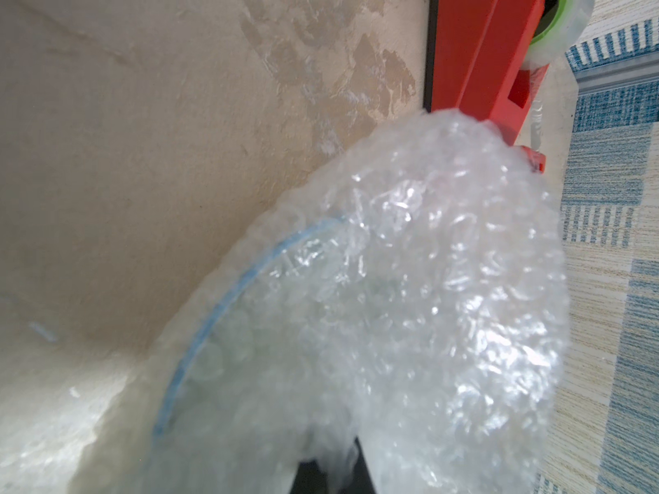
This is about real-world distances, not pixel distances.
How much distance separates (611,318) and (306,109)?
0.673m

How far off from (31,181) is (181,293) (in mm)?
56

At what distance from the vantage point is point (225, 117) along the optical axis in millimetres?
115

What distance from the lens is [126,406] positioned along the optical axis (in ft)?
0.353

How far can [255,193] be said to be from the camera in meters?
0.128

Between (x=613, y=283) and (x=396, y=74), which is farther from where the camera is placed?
(x=613, y=283)

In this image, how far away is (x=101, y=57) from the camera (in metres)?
0.090

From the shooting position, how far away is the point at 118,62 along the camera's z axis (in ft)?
0.303

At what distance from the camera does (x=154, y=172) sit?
10.4 cm

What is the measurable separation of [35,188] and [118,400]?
0.075 meters

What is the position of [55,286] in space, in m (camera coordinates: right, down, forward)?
(-0.089, 0.012, 0.093)

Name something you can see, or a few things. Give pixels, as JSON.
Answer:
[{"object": "bowl", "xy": [219, 308]}, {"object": "bubble wrap", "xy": [424, 299]}]

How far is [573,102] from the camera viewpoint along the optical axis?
0.418 m

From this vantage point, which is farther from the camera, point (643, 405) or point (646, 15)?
point (643, 405)

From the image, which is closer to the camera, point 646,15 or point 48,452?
point 48,452

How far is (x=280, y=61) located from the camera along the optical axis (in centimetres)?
12.5

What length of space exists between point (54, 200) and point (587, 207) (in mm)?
749

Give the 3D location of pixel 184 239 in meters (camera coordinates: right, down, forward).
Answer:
(-0.058, -0.003, 0.113)
